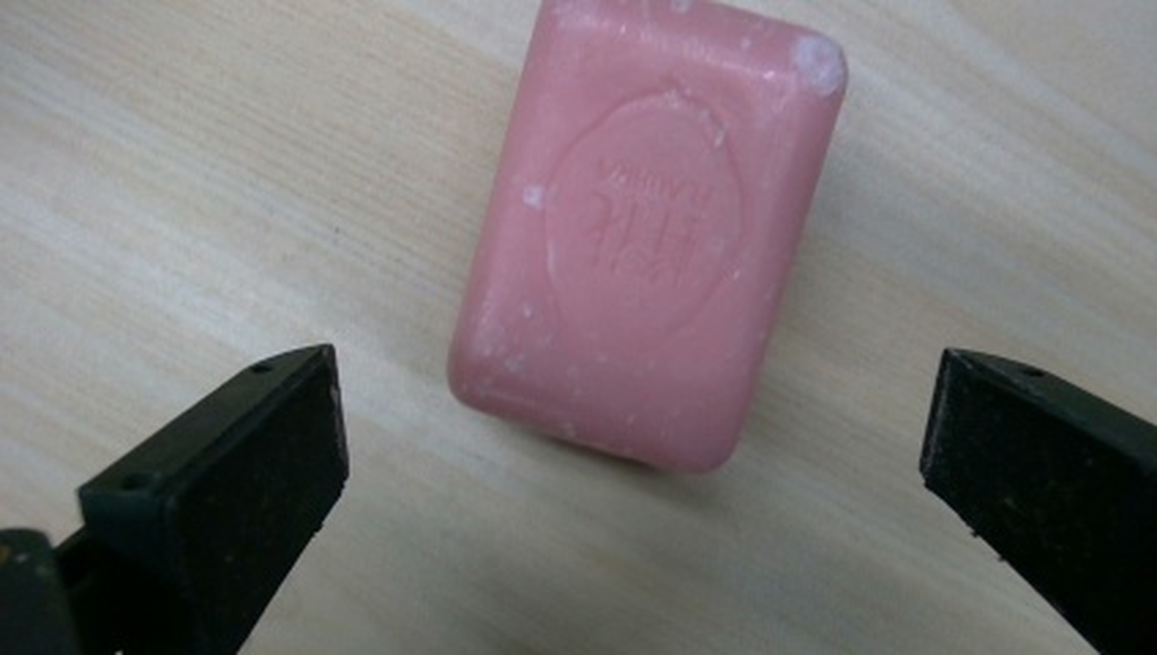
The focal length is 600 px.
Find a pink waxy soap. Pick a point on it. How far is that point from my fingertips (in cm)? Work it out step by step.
Where the fingertips would meet: pixel (624, 361), depth ~ 11.2 cm
Pink waxy soap: pixel (680, 94), depth ~ 9.4 cm
Ahead = object depth - fingertip depth = 9.4 - 11.2 = -1.8 cm
Right of the fingertips ~ 0.8 cm
Down from the fingertips ~ -4.4 cm
Distance = sqrt(ahead**2 + right**2 + down**2) = sqrt((-1.8)**2 + 0.8**2 + (-4.4)**2) = 4.8 cm
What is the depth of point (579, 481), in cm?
13.0
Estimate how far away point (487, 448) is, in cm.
13.1
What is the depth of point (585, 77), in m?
0.10
